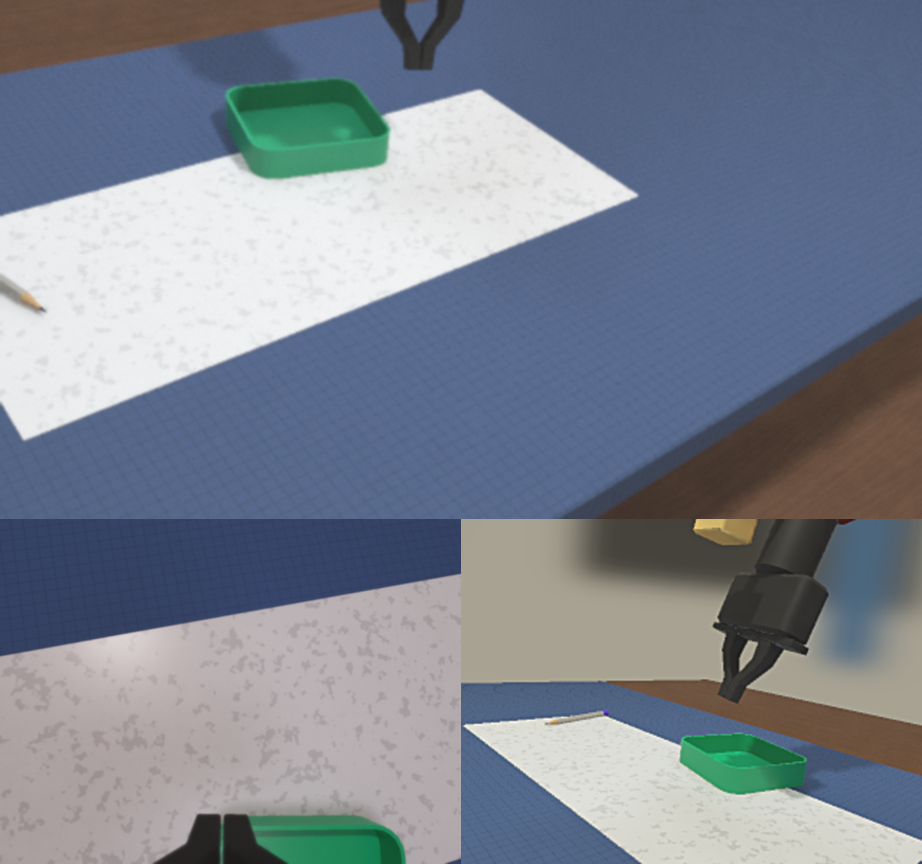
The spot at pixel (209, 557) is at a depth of 0.239m.
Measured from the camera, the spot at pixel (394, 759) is 0.229m away.
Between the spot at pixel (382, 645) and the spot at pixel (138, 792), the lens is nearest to the spot at pixel (138, 792).
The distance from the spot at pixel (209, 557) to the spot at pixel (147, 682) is 0.105m.
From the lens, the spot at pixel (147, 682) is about 0.218m away.
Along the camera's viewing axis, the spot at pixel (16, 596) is 0.218m out.
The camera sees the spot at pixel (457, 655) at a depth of 0.248m.
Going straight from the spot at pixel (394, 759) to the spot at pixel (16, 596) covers 0.289m.
